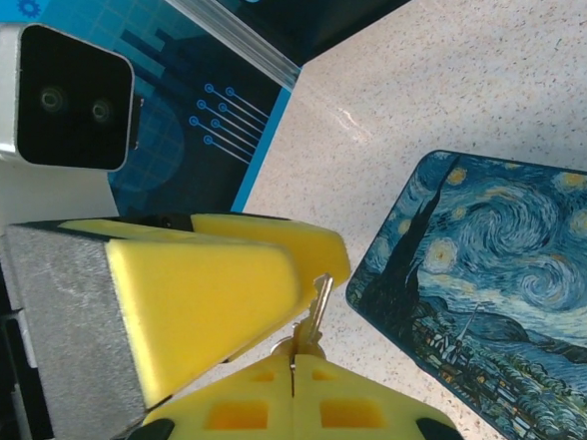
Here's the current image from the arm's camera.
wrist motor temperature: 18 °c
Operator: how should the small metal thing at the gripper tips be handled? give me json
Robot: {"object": "key", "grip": "pinch it firmly by its wide head", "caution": "keep it from twisting or slipping, and don't bend the blade"}
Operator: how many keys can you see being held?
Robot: there's one key.
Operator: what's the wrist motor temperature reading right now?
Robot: 18 °c
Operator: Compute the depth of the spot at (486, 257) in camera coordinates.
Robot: 214 mm.
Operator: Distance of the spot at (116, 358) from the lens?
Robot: 77 mm.
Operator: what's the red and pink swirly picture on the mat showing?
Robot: the swirly picture is actually mostly blue with yellow spots, and it shows a starry night sky over a village.
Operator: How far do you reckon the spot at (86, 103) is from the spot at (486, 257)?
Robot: 204 mm.
